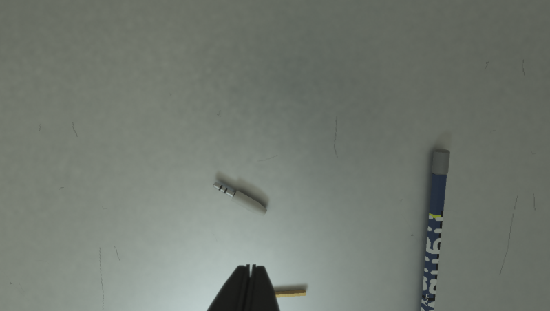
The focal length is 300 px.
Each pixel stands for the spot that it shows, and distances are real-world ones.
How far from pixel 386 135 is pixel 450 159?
0.138ft

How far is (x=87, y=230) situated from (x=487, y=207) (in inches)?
9.98

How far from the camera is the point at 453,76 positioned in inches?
6.73

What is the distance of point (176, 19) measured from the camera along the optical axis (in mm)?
169

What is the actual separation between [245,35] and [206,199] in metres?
0.100

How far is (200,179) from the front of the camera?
18.4 cm

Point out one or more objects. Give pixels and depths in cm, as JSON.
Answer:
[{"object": "plug", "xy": [242, 200], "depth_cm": 17.9}, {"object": "pencil", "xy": [434, 233], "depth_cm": 17.9}]

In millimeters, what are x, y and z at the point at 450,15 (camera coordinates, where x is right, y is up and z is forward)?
(98, 78, 166)

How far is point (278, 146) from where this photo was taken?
0.180 m

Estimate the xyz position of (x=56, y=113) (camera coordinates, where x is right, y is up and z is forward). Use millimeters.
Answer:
(-131, 25, 179)

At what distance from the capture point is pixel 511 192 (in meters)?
0.182

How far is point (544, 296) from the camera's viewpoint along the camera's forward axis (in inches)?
7.60

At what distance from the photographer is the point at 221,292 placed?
88 millimetres

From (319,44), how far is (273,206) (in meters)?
0.100

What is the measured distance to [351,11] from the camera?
0.546ft
